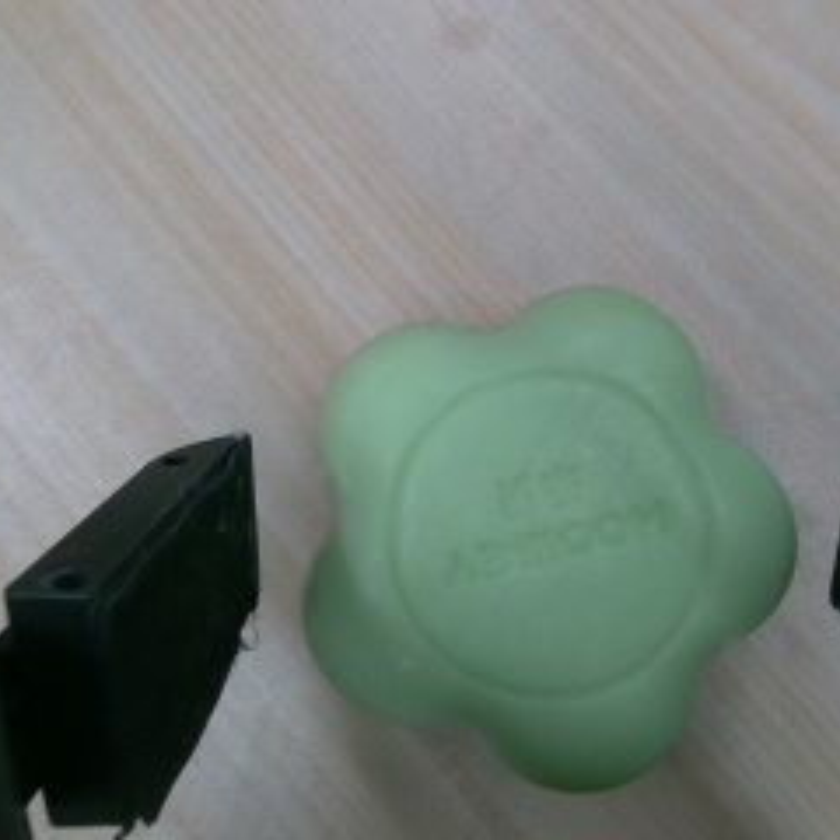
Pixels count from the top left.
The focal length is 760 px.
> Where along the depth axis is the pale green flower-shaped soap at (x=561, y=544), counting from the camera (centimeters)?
9.1
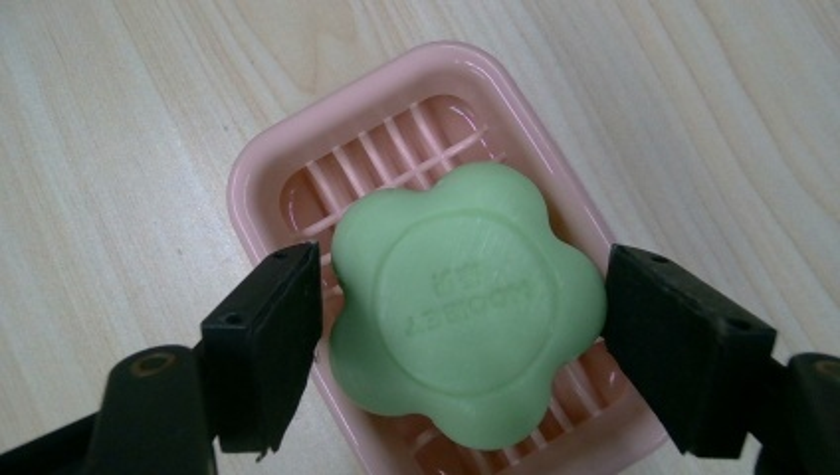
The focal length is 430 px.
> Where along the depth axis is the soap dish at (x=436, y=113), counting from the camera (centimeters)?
12.4
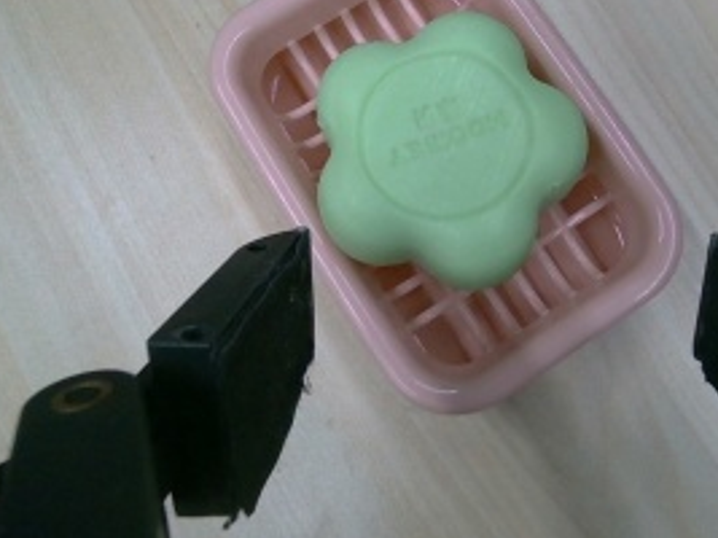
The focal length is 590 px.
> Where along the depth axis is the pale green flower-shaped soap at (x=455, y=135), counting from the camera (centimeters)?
12.9
